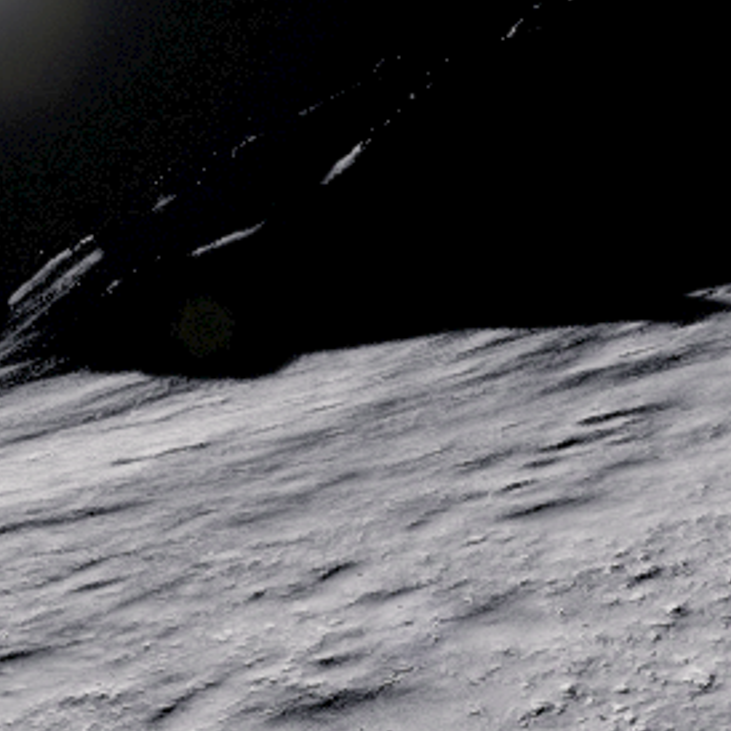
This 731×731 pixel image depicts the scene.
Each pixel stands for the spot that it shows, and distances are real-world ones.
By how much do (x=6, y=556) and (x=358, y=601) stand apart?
282 inches

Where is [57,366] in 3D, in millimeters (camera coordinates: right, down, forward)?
(-16209, 258, 43556)

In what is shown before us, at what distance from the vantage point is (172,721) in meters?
6.21

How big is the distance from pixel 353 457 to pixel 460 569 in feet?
19.7

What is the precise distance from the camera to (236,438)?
18.2 meters

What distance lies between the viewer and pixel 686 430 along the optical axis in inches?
448

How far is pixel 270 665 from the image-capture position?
6.86 m

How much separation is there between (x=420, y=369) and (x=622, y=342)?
5229 millimetres

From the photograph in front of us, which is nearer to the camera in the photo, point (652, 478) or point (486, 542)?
point (486, 542)

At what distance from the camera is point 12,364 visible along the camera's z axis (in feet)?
163

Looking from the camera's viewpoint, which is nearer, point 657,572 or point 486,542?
point 657,572

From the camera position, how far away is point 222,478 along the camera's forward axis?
14630 millimetres

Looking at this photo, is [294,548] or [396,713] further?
[294,548]

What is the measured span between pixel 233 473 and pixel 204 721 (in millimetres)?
8866

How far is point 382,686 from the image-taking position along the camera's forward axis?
613 centimetres

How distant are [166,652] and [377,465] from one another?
19.8 feet

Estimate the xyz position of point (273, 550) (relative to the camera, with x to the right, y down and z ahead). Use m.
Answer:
(-1.13, 2.26, 9.98)

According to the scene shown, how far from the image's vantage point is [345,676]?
641cm

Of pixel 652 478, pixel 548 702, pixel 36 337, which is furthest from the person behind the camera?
pixel 36 337

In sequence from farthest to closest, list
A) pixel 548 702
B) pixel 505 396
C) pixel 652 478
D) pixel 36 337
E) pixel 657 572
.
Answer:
pixel 36 337, pixel 505 396, pixel 652 478, pixel 657 572, pixel 548 702

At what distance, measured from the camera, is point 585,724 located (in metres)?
5.18

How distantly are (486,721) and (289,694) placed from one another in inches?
64.4

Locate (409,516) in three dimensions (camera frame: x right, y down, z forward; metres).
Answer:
(0.49, 1.87, 10.23)
